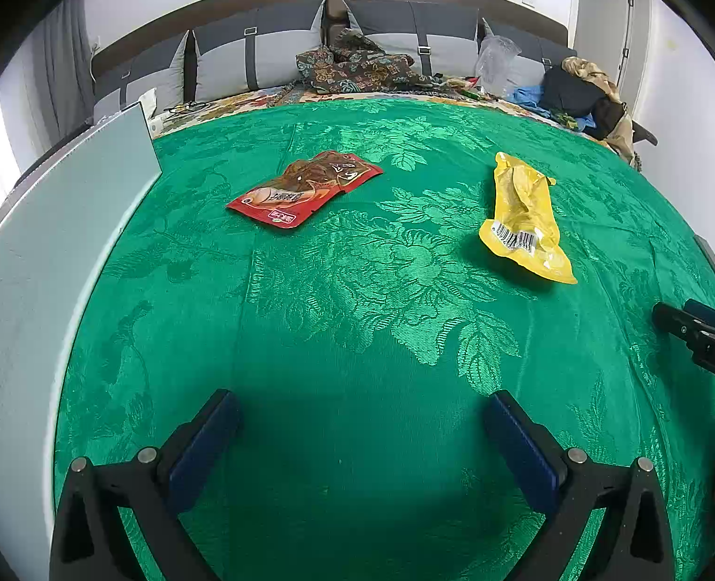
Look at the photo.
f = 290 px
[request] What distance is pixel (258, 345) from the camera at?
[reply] about 12.4 centimeters
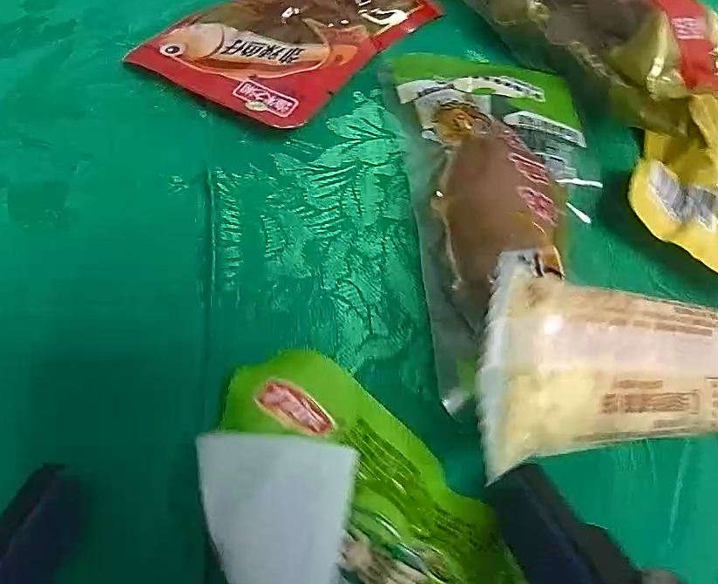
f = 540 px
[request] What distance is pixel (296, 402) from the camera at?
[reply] about 10.9 centimeters
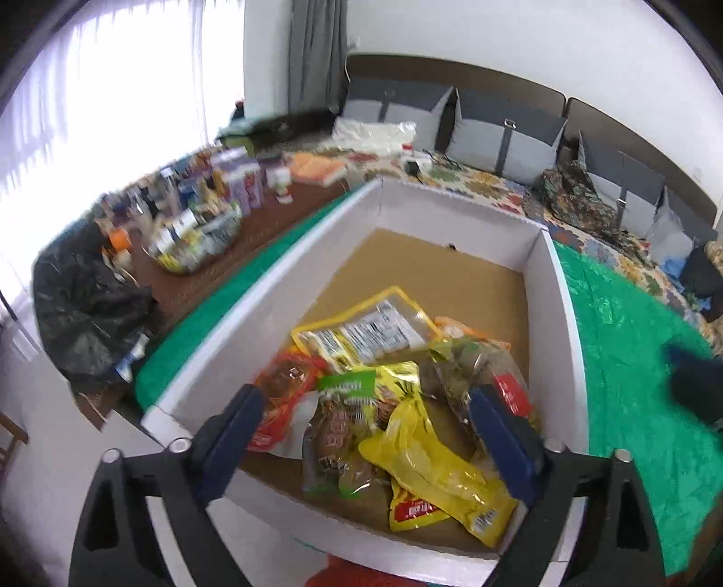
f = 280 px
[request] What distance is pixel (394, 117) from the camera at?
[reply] about 111.7 centimeters
